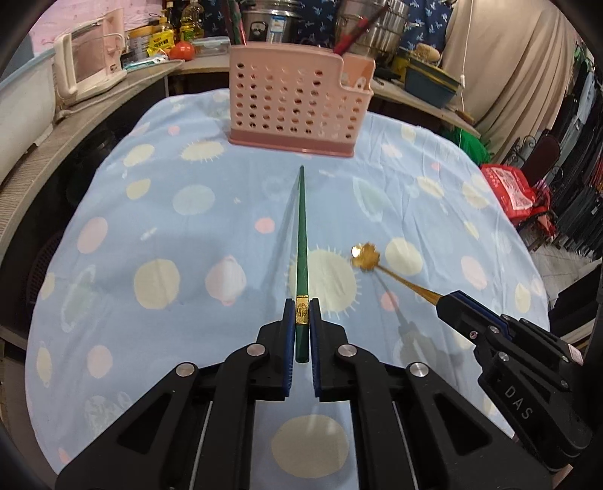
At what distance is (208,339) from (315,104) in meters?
0.281

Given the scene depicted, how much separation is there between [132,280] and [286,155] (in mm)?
242

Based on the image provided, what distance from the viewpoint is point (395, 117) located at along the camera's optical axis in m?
0.737

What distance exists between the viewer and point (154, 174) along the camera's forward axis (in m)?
0.244

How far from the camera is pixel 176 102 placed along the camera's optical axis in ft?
1.138

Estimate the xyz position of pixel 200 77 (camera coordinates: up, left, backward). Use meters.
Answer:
(0.540, 0.329, -0.554)

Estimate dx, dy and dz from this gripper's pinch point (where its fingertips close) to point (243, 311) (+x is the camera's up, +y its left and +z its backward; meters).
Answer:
(-0.018, 0.046, -0.042)

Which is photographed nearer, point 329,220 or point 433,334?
point 433,334

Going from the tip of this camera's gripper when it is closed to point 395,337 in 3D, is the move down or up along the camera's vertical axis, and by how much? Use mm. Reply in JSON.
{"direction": "down", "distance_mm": 46}

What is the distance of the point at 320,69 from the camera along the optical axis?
212 millimetres

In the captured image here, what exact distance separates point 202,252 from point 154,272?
49 mm

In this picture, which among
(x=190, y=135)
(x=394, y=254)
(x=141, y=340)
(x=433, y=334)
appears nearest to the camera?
(x=141, y=340)

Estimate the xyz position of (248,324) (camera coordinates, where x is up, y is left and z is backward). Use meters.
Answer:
(-0.061, 0.041, -0.168)

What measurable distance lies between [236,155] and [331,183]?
13.1 centimetres

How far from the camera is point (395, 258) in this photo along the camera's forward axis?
0.226m

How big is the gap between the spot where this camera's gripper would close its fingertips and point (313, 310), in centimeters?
2.2

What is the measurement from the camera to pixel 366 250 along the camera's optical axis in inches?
8.49

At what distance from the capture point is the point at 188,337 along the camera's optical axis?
152 millimetres

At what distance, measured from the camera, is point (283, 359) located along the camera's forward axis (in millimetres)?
75

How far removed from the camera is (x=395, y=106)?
0.688 m

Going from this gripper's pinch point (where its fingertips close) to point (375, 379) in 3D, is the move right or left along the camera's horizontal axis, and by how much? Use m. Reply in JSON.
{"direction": "right", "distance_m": 0.023}

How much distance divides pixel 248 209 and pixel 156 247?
0.102 meters

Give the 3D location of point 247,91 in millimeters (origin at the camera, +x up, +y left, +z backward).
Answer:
(193, 69, -241)

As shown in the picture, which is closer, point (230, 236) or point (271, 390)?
point (271, 390)

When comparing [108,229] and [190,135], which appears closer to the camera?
[108,229]

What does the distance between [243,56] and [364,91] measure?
0.154 metres

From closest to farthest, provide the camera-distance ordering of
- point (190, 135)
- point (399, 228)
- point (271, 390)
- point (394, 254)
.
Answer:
point (271, 390)
point (394, 254)
point (399, 228)
point (190, 135)
